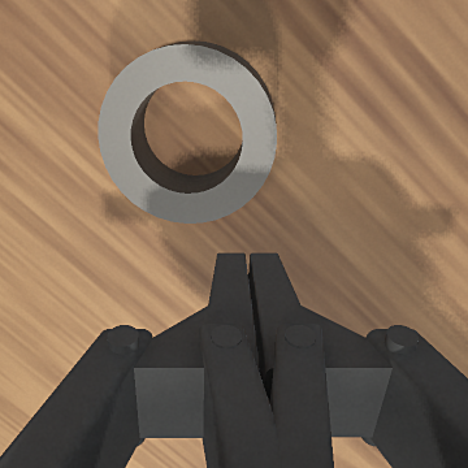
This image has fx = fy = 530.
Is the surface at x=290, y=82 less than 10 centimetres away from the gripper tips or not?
yes

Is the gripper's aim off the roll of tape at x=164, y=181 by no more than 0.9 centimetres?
no

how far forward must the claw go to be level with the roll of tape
6.2 centimetres

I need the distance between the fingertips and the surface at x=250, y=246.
7.7 centimetres

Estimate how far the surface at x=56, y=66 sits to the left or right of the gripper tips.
5.3 centimetres to the left

